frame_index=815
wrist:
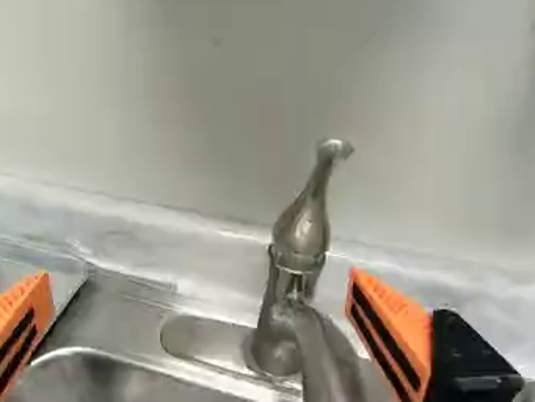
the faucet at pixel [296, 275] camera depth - 312mm.
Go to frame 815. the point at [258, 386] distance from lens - 384mm.
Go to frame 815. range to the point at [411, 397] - 138mm.
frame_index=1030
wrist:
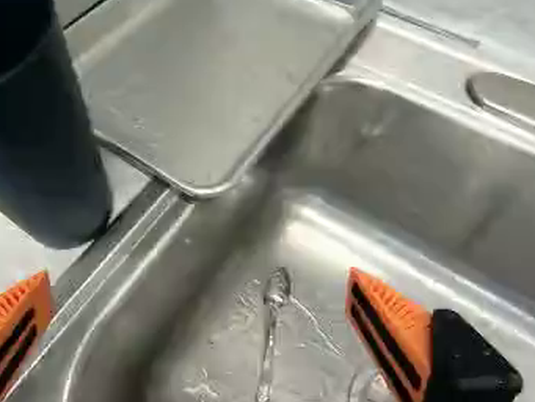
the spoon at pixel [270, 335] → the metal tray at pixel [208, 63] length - 320mm.
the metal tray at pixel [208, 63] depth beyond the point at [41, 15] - 212mm.
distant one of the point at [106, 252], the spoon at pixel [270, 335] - The spoon at pixel [270, 335].
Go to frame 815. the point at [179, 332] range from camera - 417mm.
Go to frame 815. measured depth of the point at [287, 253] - 307mm.
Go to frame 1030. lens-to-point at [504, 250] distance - 447mm.
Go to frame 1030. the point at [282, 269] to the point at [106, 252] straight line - 265mm.
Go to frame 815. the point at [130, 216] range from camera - 442mm.
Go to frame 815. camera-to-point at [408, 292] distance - 433mm.
